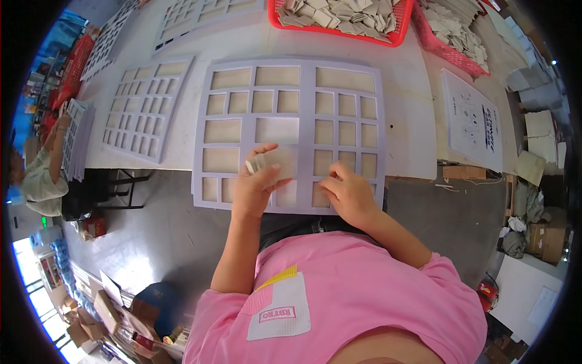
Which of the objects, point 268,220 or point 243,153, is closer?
point 243,153

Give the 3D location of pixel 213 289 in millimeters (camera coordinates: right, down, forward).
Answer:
(-162, 213, 307)

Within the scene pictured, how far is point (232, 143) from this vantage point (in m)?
0.377

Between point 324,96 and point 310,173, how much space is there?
0.170 m

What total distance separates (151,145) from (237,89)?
0.325 metres

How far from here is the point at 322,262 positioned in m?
0.261

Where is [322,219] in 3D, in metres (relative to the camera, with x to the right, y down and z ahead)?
(0.064, 0.081, 0.414)

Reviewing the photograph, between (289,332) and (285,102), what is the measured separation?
403mm

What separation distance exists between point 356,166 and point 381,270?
0.219 m

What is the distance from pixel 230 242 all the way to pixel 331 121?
12.11 inches

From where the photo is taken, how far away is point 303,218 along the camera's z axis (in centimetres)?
43.3

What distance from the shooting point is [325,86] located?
1.195 ft

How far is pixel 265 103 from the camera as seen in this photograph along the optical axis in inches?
14.60

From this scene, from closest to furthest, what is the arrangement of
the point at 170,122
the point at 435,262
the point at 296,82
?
the point at 435,262, the point at 296,82, the point at 170,122

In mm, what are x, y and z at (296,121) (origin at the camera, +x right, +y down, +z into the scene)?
(4, -128, 372)

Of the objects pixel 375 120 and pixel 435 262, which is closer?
pixel 435 262

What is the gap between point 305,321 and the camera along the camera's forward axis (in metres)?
0.166

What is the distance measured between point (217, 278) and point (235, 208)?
0.497 feet

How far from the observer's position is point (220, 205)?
0.390m

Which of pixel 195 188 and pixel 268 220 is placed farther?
pixel 268 220

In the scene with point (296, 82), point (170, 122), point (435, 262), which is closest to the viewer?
point (435, 262)

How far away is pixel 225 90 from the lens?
367mm

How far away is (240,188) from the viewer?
305 mm
